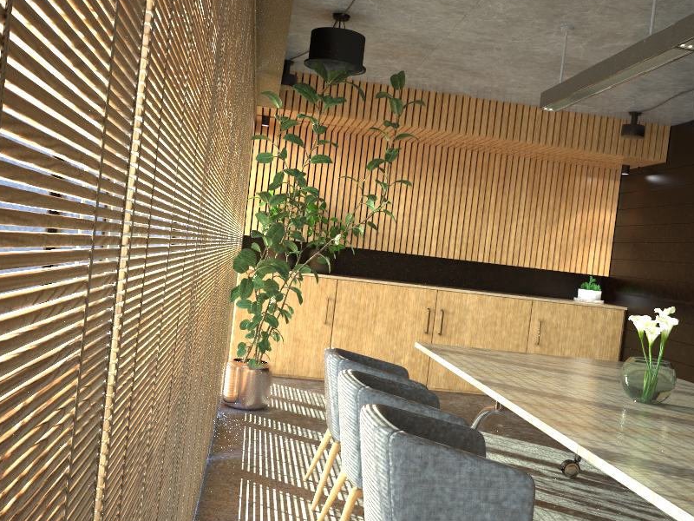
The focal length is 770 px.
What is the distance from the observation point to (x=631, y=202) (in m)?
9.88

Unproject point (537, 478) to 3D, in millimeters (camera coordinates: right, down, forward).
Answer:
(1470, 1684, 5866)

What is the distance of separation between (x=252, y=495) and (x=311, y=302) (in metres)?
4.53

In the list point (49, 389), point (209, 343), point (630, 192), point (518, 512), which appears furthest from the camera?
point (630, 192)

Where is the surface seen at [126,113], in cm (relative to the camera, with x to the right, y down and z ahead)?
(-28, -18, 98)

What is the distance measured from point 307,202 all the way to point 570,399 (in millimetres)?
4199

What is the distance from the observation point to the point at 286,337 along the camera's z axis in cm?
918

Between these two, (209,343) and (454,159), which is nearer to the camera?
(209,343)

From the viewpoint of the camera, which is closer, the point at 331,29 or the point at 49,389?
the point at 49,389

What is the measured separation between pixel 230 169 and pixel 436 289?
562 centimetres

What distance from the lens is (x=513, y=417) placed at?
8247mm

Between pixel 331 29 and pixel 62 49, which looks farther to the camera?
pixel 331 29

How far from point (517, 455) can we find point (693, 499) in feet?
14.2

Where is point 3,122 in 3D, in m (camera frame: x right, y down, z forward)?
(-0.23, -0.09, 0.53)

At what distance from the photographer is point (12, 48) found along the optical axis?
21.0 inches

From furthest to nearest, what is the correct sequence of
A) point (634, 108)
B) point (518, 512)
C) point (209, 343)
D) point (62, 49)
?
point (634, 108) → point (209, 343) → point (518, 512) → point (62, 49)

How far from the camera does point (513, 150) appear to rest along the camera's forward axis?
379 inches

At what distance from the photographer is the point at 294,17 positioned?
21.6ft

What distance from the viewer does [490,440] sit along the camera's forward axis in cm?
700

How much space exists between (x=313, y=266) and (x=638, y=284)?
4.02m

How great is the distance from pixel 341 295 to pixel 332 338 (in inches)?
20.6

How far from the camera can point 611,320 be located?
964cm

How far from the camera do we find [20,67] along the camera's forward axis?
22.3 inches
